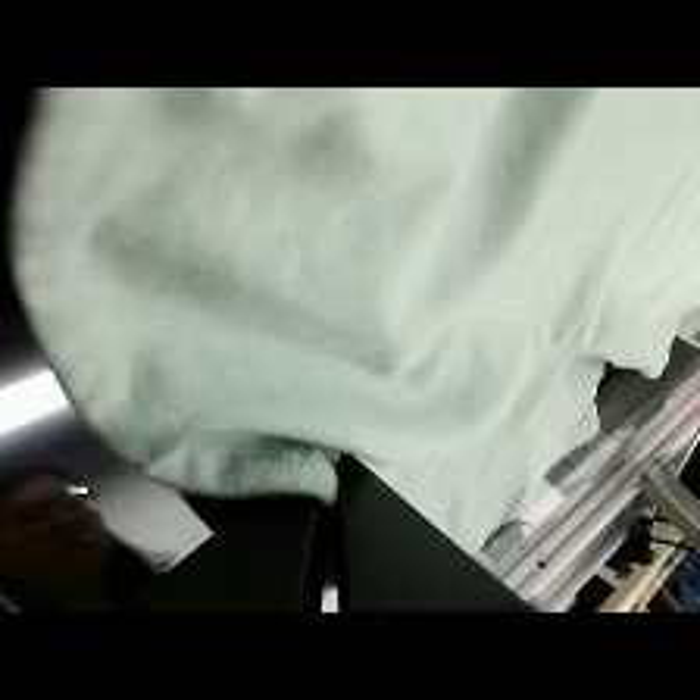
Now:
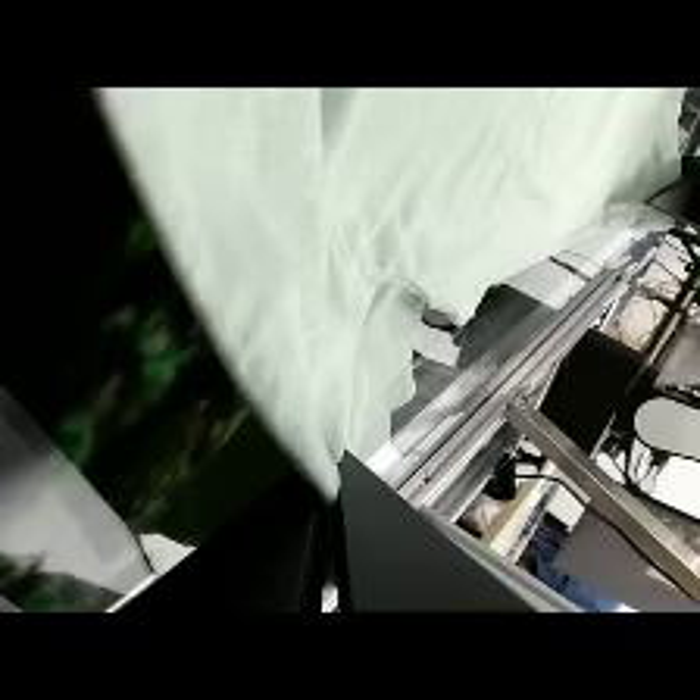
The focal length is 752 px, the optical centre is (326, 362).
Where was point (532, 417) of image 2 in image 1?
[668, 487]
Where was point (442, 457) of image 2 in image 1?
[560, 537]
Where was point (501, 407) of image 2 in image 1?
[635, 477]
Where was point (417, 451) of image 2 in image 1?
[529, 538]
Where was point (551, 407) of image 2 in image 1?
[698, 466]
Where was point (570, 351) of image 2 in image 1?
out of view
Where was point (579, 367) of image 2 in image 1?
out of view
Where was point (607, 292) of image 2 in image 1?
out of view
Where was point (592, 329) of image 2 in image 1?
out of view
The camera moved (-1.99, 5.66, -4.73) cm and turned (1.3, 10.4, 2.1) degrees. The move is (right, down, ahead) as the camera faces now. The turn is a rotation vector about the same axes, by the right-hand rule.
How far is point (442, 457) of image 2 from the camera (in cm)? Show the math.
Same point in image 1: (560, 537)
Lens distortion: small
Corrected for the turn = (560, 537) rotated by (-1.3, -10.4, -2.1) degrees = (424, 542)
Parallax in y = 542 - 457 = 85 px
Pixels from centre = 542 - 362 = 180 px
Depth = (focal length · move down - pixels from centre · move ahead) / parallax = (752 · 5.66 - 180 · (-4.73)) / 85 = (4256.32 - (-851.4)) / 85 = 5107.72 / 85 = 60.1 cm
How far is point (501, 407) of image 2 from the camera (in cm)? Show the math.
Same point in image 1: (635, 477)
Lens distortion: small
Corrected for the turn = (635, 477) rotated by (-1.3, -10.4, -2.1) degrees = (490, 479)
Parallax in y = 479 - 407 = 72 px
Pixels from centre = 479 - 362 = 117 px
Depth = (focal length · move down - pixels from centre · move ahead) / parallax = (752 · 5.66 - 117 · (-4.73)) / 72 = (4256.32 - (-553.41)) / 72 = 4809.73 / 72 = 66.8 cm
